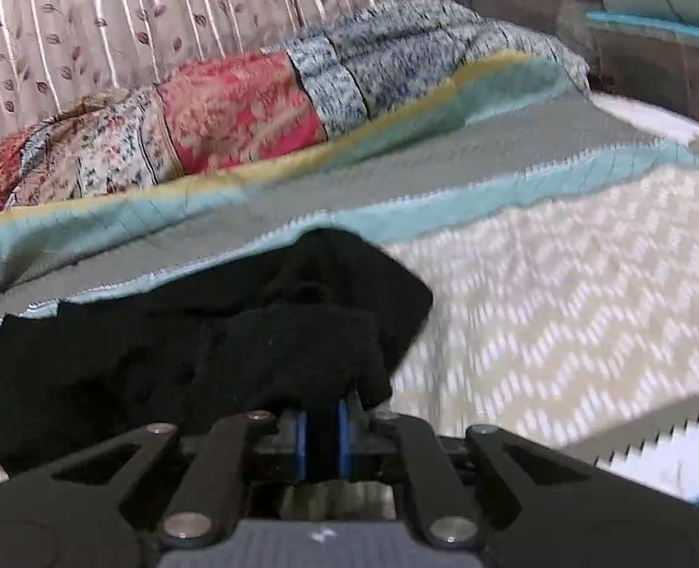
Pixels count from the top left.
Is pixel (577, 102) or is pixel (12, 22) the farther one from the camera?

The farther one is pixel (12, 22).

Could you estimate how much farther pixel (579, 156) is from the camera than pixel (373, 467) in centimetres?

Close to 38 cm.

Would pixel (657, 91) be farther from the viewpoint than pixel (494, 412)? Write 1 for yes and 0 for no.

1

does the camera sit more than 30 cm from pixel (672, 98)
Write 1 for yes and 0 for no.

1

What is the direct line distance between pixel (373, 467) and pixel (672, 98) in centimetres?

78 cm or so.

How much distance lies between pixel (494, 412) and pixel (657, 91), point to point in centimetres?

They're about 69 cm apart.

